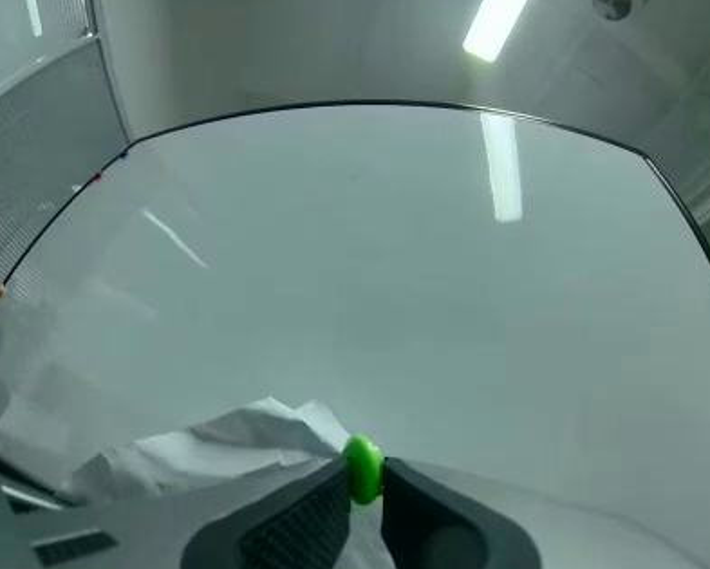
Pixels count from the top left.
The paper at (237, 439) lies at roughly 130 mm from the camera.
The depth at pixel (533, 273) is 186 mm.
Measured in 3D, the distance from the small green magnet at (364, 468) to the paper at (237, 439) is 78 mm.
A string stretched from pixel (609, 233) to pixel (183, 255) would measure 420 mm.
Of the small green magnet at (364, 468) and pixel (600, 241), the lower depth value goes to the small green magnet at (364, 468).
The z-distance from the camera to pixel (250, 223) is 265 mm.
Going straight from pixel (203, 351) to pixel (199, 394) covers 33 mm.
